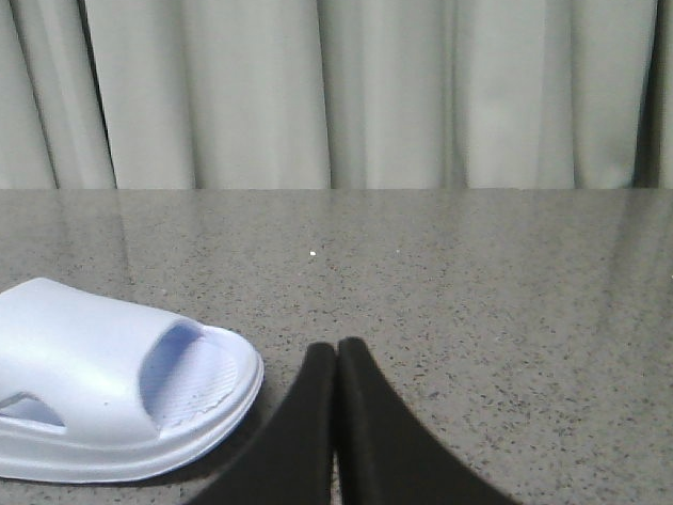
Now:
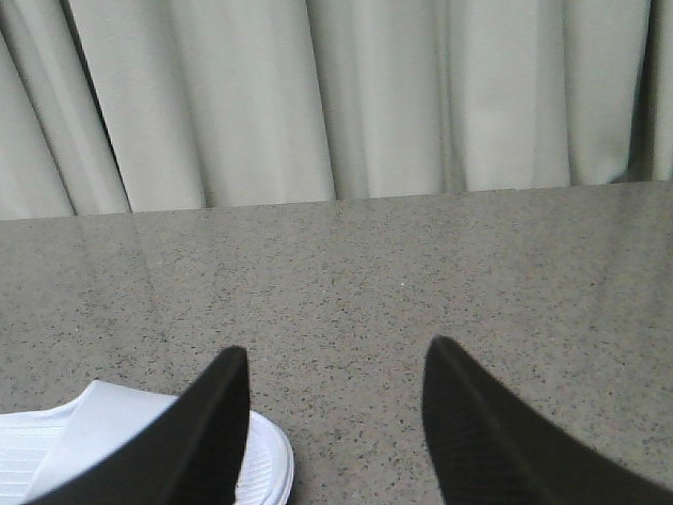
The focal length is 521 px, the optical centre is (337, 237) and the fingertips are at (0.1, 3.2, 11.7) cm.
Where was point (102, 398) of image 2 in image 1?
[44, 295]
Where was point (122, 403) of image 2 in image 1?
[67, 297]
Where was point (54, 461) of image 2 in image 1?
out of view
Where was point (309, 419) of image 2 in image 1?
[286, 352]
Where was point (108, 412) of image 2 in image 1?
[50, 307]
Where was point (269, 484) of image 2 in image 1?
[233, 384]
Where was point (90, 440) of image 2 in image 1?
[22, 329]
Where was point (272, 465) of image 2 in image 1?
[237, 369]
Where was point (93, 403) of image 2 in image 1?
[29, 297]
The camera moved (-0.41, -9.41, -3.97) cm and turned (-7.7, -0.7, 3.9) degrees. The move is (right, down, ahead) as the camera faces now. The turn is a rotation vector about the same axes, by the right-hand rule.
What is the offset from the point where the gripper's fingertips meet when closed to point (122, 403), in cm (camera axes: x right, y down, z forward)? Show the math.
Same point in image 1: (67, 297)
Lens distortion: small
With the camera's turn undone = (67, 297) rotated by (7.7, 0.7, -3.9) degrees = (80, 244)
Disparity in y = 244 - 403 = -159 px
Pixels from centre = 244 - 237 = 7 px
Depth = (focal length * move down - pixels from centre * move ahead) / disparity = (521 * (-9.41) - 7 * (-3.97)) / (-159) = (-4902.61 - (-27.79)) / (-159) = -4874.82 / (-159) = 30.7 cm
Right of the camera ~ -12.5 cm
Down from the camera ~ 9.6 cm
Offset = (right, down, depth) - fingertips = (-12.5, 9.6, 30.7) - (0.1, 3.2, 11.7) = (-12.6, 6.4, 19.0) cm
Between the fingers? no
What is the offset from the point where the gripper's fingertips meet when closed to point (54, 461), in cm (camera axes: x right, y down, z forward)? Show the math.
Same point in image 1: out of view, so can't triangulate
Depth ~ 26.4 cm
Right of the camera ~ -14.2 cm
Down from the camera ~ 11.2 cm
Offset = (right, down, depth) - fingertips = (-14.2, 11.2, 26.4) - (0.1, 3.2, 11.7) = (-14.3, 8.0, 14.7) cm
Between the fingers? no
